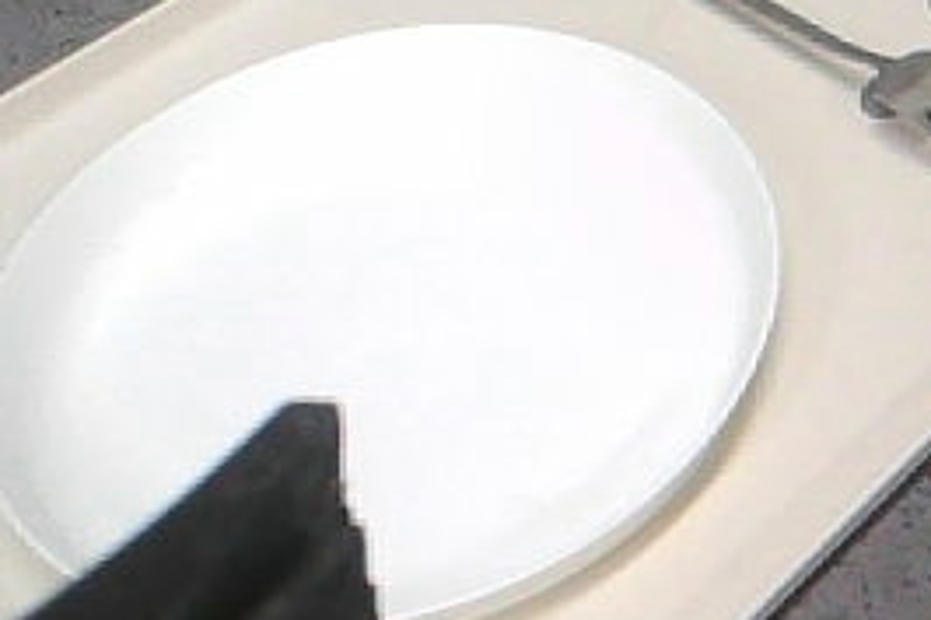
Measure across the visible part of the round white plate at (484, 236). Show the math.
Real size ≈ 18.1 cm
Edge pixels: (18, 245), (743, 387)
Size in the image = √((743 − 18)² + (387 − 245)²) = 739 px
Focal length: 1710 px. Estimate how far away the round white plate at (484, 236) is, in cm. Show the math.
Depth = focal length × real size / size in the image = 1710 × 18.1 / 739 = 41.9 cm
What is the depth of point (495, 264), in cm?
41.8
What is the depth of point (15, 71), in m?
0.506
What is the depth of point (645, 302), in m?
0.403
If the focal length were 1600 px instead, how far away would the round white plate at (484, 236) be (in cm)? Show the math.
Depth = focal length × real size / size in the image = 1600 × 18.1 / 739 = 39.2 cm
